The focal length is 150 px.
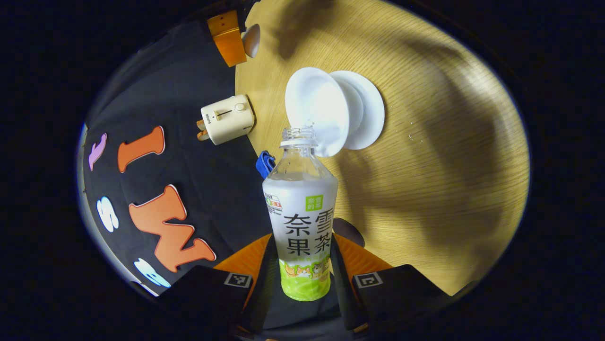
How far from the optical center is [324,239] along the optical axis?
11.0 cm

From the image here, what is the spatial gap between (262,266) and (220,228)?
21.03 inches

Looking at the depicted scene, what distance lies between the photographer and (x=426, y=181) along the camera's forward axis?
112 millimetres

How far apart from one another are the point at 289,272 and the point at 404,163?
0.546 feet

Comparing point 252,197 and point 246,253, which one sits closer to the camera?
point 246,253

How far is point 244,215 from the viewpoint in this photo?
55.4 centimetres

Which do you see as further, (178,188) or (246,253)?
(178,188)

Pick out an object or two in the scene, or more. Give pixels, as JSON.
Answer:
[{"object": "white saucer", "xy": [371, 111]}, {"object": "white teacup", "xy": [315, 111]}, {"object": "clear water bottle", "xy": [303, 208]}]

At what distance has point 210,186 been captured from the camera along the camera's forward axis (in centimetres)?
52.0

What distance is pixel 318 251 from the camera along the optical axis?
0.108 meters

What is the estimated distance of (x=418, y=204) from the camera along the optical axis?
128mm

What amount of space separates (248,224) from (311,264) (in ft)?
1.671

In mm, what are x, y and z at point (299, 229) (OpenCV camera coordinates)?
(-1, 46, 103)

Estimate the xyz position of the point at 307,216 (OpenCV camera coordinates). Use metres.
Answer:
(0.004, 0.034, 0.101)

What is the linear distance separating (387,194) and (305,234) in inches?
4.76

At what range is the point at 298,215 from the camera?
0.329 ft

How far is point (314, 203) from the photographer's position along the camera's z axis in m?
0.099

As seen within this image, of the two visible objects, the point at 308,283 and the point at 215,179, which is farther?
the point at 215,179
